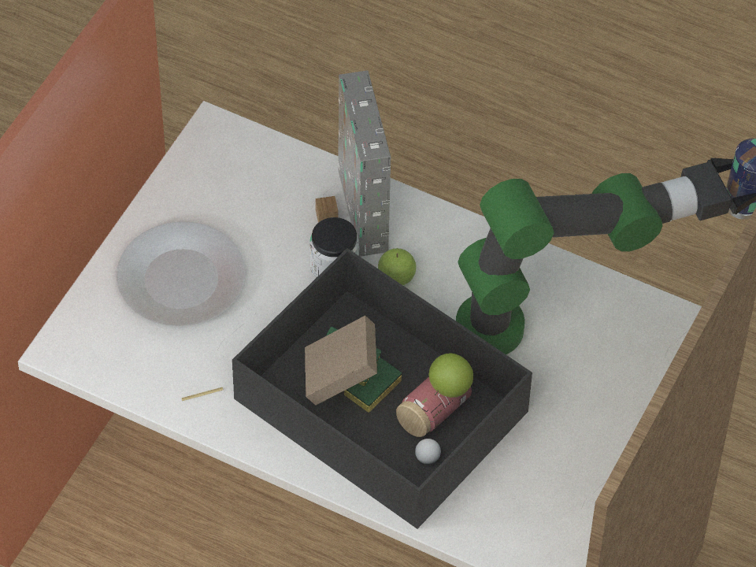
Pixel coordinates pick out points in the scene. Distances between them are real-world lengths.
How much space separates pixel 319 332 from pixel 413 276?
195mm

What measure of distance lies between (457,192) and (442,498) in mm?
1476

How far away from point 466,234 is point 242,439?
1.897ft

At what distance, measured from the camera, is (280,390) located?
15.616 ft

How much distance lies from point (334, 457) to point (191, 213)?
0.60 meters

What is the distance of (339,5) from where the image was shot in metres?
6.30

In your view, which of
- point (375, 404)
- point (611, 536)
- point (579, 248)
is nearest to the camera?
point (611, 536)

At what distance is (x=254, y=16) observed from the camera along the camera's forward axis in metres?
6.28

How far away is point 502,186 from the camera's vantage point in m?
4.58

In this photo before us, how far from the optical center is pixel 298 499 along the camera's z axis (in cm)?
554.6

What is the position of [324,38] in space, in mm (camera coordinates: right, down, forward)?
(-119, -548, 6242)

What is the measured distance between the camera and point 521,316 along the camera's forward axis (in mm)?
4816

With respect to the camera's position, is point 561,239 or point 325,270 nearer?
point 325,270

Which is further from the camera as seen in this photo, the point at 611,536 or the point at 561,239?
the point at 561,239

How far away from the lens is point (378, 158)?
471.0 centimetres

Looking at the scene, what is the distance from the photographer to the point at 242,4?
20.660 feet

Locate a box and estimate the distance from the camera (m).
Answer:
(364,162), 4.710 m

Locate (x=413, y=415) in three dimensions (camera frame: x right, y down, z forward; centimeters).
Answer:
(5.8, 21.9, 465.2)
